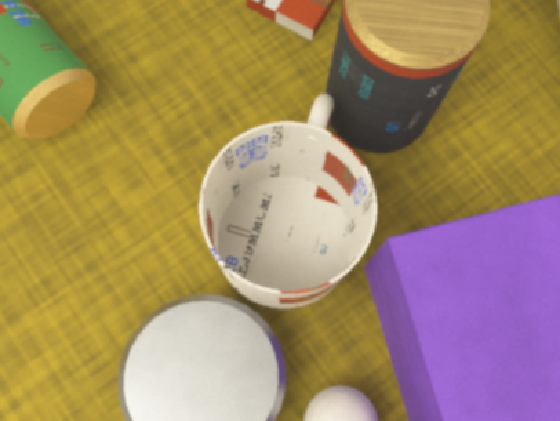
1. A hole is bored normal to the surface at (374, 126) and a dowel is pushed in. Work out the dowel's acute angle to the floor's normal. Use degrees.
90
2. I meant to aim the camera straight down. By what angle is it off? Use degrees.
14
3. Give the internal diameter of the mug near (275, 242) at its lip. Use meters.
0.081
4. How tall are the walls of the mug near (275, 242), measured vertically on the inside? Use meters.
0.078
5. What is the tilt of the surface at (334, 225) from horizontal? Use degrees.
0
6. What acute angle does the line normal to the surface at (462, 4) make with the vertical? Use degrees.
0
